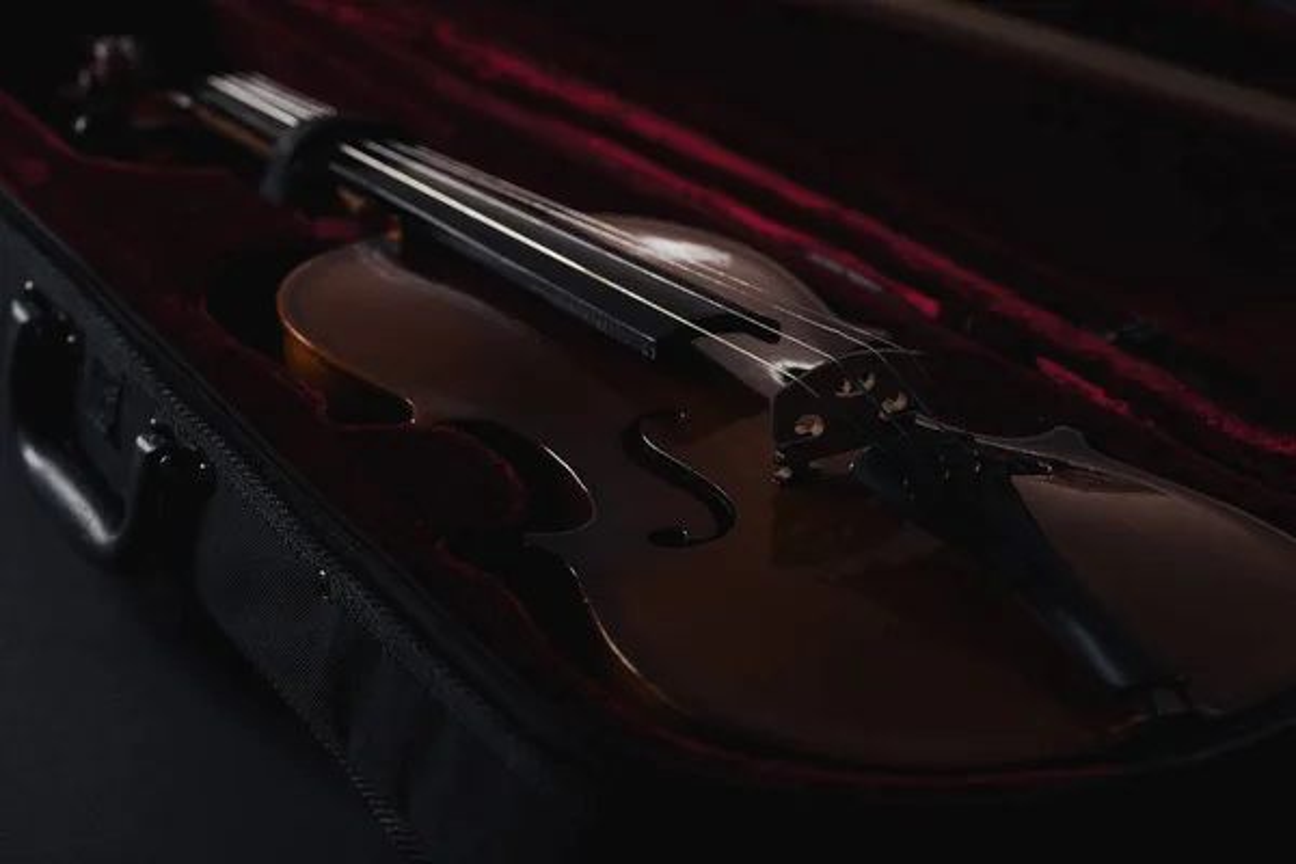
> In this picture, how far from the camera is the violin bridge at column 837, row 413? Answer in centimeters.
54 centimeters
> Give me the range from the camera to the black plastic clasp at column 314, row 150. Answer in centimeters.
72 centimeters
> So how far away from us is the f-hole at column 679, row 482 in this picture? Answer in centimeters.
56 centimeters
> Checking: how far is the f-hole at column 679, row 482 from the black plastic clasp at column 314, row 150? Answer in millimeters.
225 millimeters
